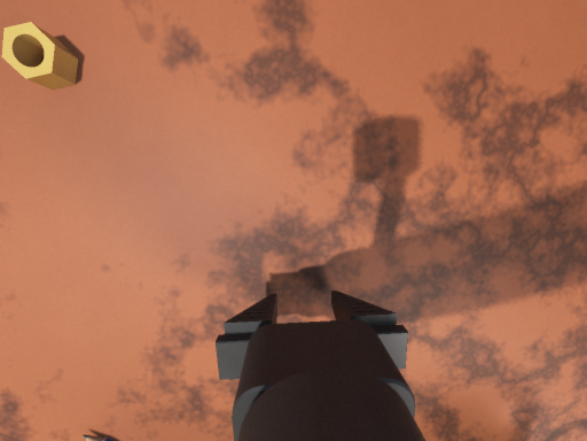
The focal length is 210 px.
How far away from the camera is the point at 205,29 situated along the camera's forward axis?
0.422ft

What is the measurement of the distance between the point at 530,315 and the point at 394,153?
18.6cm

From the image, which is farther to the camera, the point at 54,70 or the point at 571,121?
the point at 571,121

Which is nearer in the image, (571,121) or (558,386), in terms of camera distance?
(571,121)

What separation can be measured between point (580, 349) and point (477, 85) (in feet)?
0.82

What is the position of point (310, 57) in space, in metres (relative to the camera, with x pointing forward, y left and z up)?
(0.134, -0.011, 0.106)

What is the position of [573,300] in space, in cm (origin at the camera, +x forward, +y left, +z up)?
(17.6, -24.1, -6.9)

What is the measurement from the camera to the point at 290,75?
0.14m

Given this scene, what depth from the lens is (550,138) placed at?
6.00 inches

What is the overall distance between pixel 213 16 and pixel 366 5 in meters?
0.10

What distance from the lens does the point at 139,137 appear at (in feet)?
0.45

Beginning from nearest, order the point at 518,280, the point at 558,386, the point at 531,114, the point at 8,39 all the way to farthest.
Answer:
the point at 8,39, the point at 531,114, the point at 518,280, the point at 558,386

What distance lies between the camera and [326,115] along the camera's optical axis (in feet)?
0.46

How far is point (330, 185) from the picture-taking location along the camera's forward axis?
14.9 centimetres

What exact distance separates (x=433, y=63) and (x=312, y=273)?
169 millimetres

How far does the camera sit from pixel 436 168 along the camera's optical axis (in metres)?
0.15

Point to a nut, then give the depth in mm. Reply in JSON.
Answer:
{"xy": [31, 53], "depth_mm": 121}

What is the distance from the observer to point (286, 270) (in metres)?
0.16
